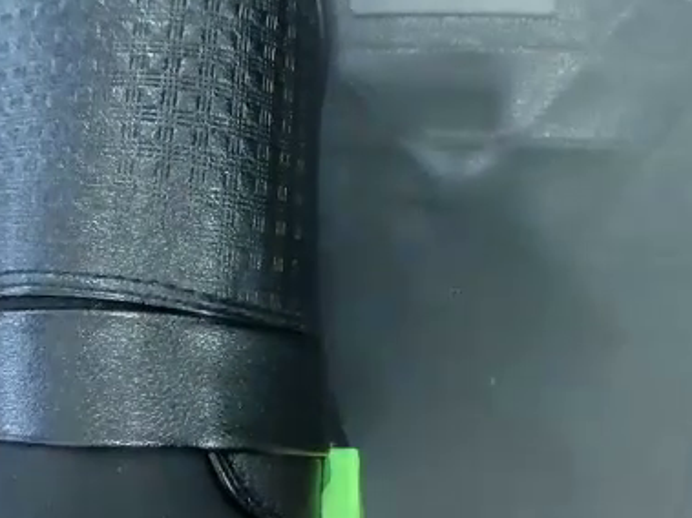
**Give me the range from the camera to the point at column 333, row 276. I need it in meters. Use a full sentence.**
Measured from the camera, the point at column 333, row 276 is 0.224 meters away.

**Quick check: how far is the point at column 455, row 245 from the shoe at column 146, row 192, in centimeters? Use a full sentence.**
The point at column 455, row 245 and the shoe at column 146, row 192 sit about 13.8 centimeters from each other.

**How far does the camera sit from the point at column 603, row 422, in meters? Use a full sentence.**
The point at column 603, row 422 lies at roughly 0.225 meters from the camera.

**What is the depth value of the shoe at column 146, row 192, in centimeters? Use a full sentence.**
The shoe at column 146, row 192 has a depth from the camera of 9.5 centimeters.

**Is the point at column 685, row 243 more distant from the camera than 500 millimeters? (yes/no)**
no

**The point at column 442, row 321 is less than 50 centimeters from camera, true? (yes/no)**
yes

